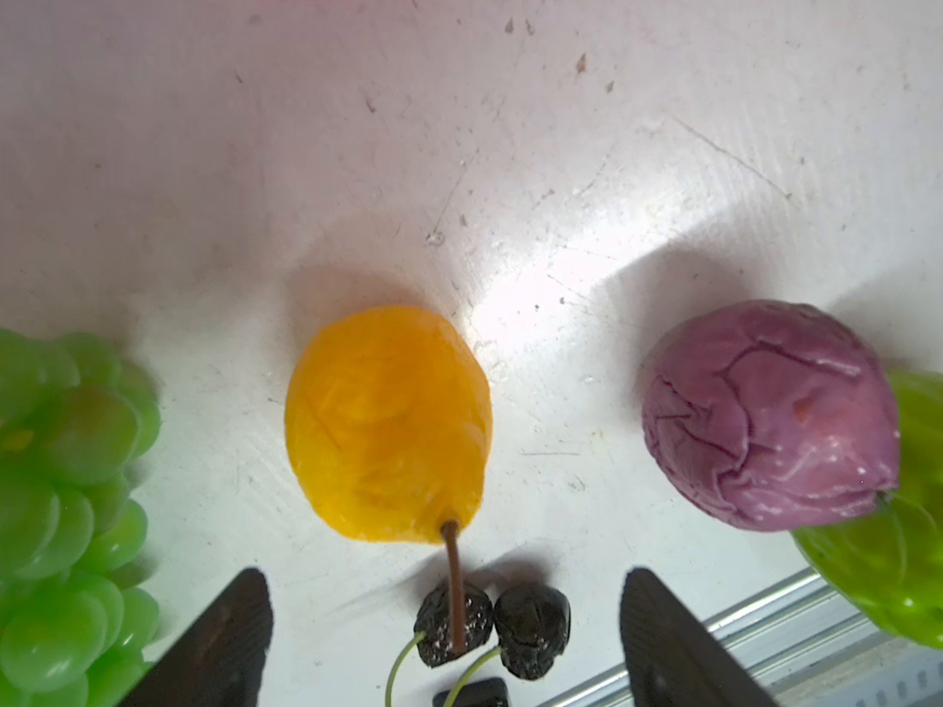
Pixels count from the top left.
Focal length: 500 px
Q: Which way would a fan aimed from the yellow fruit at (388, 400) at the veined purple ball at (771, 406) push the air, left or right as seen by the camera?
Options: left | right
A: right
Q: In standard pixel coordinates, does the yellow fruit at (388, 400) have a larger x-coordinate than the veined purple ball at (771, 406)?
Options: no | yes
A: no
